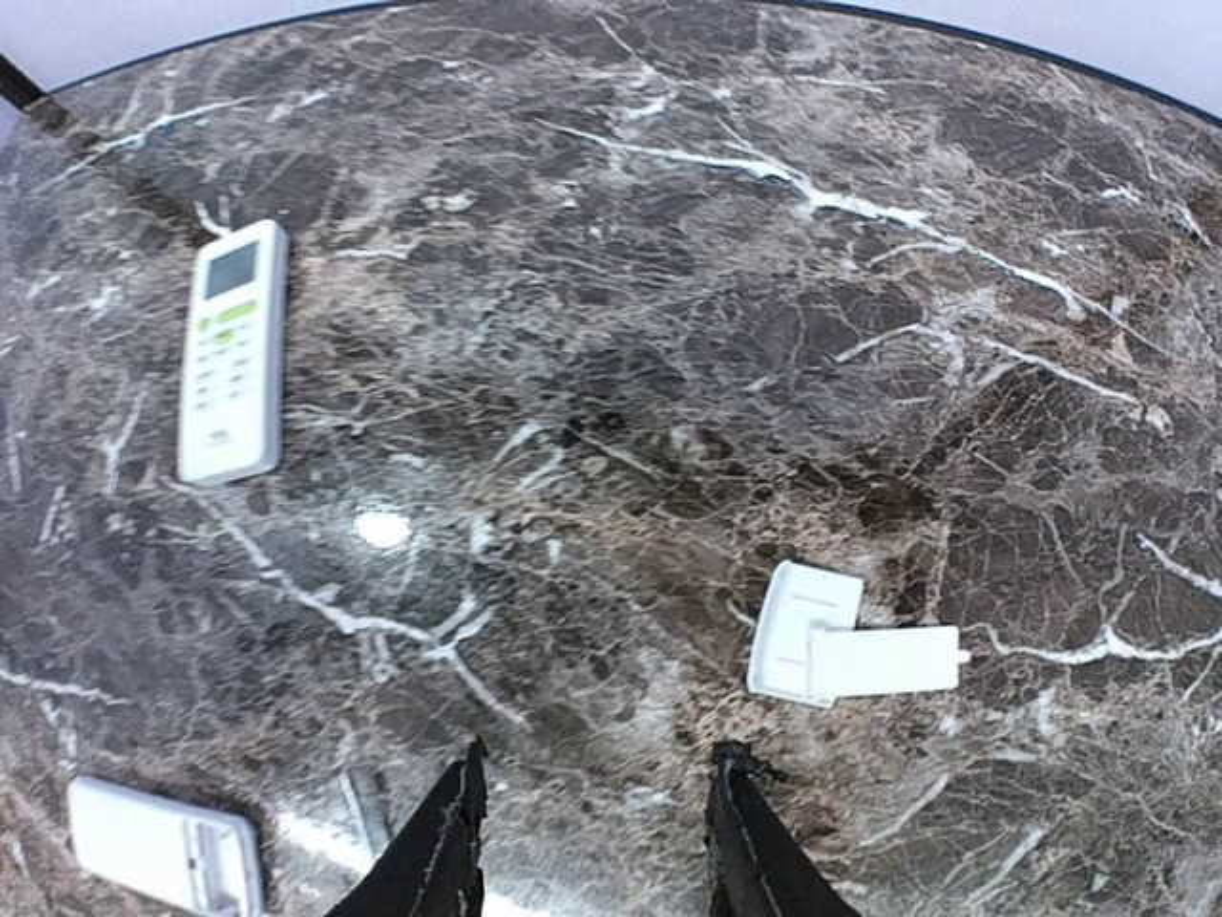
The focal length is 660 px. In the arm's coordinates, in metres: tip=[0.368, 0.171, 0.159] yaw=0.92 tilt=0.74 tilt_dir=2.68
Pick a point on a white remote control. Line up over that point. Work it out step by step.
White remote control: at (235, 319)
Going straight down, the gripper lands at: (666, 707)
Gap right in the image ≈ -0.203 m
Gap up in the image ≈ 0.173 m
Image right, in the arm's axes = (cos(yaw), sin(yaw)) = (cos(0.92), sin(0.92)) = (0.606, 0.796)
Image up, in the arm's axes = (-sin(yaw), cos(yaw)) = (-0.796, 0.606)
Move = gap right × image right + gap up × image up = -0.203 × (0.606, 0.796) + 0.173 × (-0.796, 0.606) = (-0.261, -0.057) m
New position = tip + move = (0.368, 0.171) + (-0.261, -0.057) = (0.107, 0.114) m
Distance to move = √((-0.261)² + (-0.057)²) = 0.267 m
Already lined up (within 0.02 m)? 0.267 ≥ 0.02, so no
